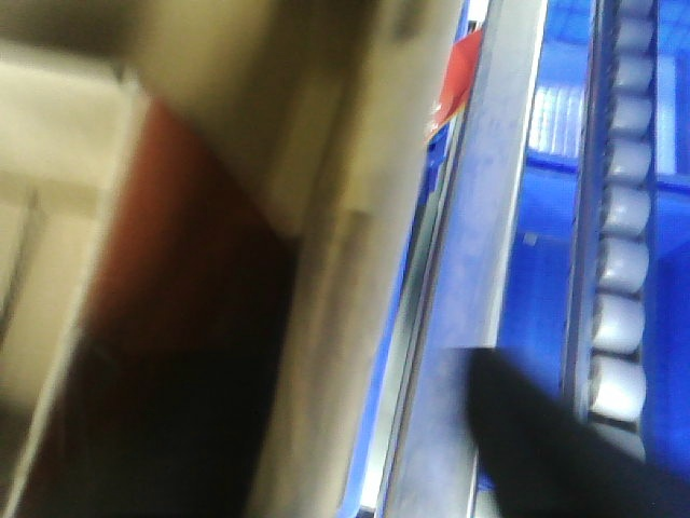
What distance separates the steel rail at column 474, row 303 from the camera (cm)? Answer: ~25.3 centimeters.
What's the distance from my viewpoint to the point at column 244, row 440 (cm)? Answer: ~8.1 centimeters.
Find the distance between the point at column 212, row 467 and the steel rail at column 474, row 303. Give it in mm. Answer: ~195 millimeters.
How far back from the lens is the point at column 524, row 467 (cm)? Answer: ~8.4 centimeters.
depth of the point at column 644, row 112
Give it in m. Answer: ~0.355 meters.
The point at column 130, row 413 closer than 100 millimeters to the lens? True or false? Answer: True.
